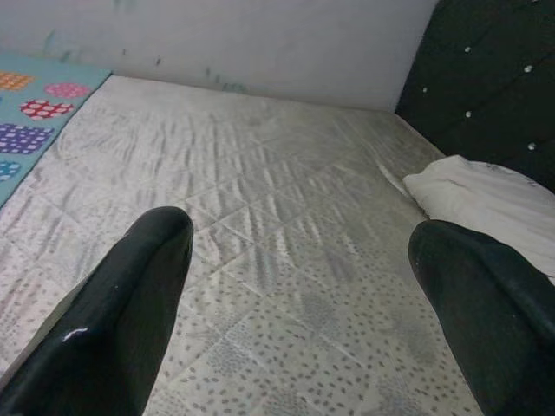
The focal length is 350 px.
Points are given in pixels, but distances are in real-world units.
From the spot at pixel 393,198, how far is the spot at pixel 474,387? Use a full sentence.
Measured in 3D, the distance from the spot at pixel 393,198 to the spot at pixel 474,387 is 90.2 cm.
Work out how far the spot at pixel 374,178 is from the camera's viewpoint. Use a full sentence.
The distance between the lens and the spot at pixel 374,178 is 100.9 cm.
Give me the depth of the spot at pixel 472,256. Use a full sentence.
The camera is separated from the spot at pixel 472,256 by 7.7 cm.
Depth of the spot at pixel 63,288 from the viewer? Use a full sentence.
The estimated depth of the spot at pixel 63,288 from the camera is 50.9 cm.
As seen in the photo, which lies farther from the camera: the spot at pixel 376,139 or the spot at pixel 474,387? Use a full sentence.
Seen from the camera, of the spot at pixel 376,139 and the spot at pixel 474,387 the further one is the spot at pixel 376,139.
